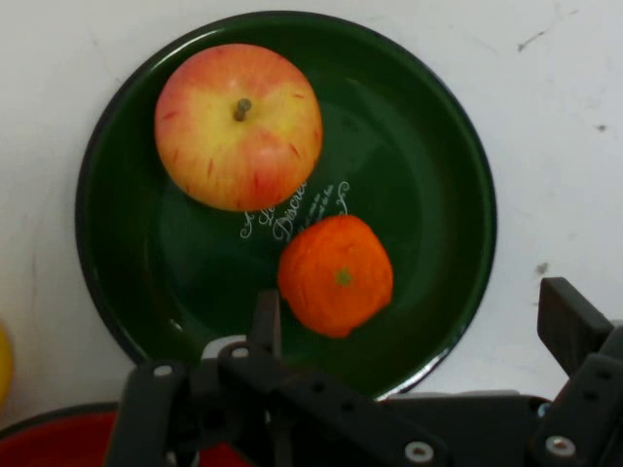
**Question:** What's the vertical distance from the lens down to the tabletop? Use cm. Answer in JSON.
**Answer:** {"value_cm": 33.5}

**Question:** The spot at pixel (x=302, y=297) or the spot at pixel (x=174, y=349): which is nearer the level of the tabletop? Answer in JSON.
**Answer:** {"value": "spot at pixel (x=174, y=349)"}

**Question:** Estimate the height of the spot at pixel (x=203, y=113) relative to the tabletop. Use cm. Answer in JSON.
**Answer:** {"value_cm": 7.1}

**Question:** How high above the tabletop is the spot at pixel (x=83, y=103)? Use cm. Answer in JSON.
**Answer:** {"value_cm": 0.0}

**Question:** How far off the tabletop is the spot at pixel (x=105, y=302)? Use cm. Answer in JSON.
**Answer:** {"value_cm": 3.3}

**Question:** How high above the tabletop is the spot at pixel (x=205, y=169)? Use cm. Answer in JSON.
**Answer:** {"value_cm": 6.7}

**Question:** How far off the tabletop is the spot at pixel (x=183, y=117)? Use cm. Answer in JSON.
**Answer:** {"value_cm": 7.0}

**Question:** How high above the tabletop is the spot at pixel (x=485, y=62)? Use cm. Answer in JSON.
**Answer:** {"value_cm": 0.0}

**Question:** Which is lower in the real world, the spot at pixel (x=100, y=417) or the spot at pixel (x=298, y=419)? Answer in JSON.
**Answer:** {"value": "spot at pixel (x=100, y=417)"}

